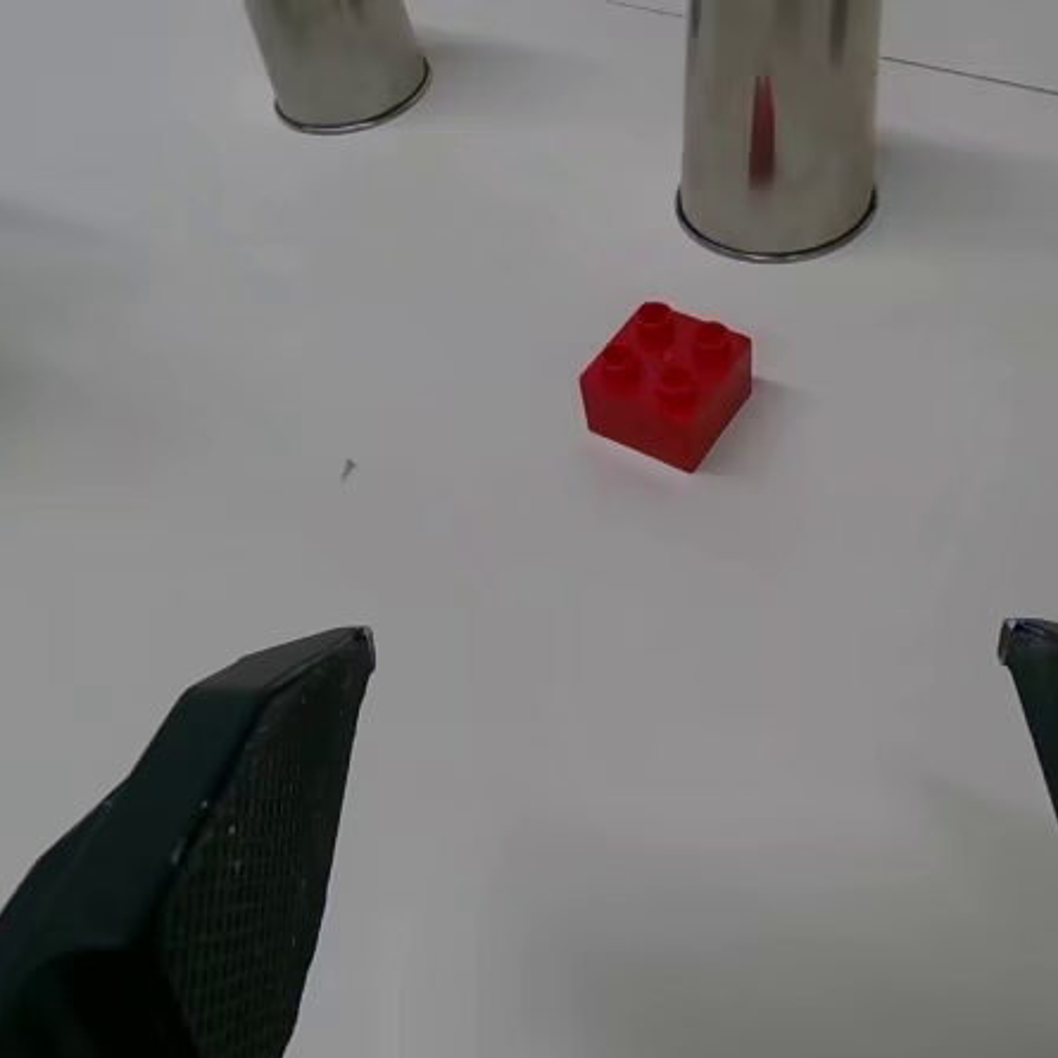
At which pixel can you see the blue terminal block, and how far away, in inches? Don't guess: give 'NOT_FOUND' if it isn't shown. NOT_FOUND
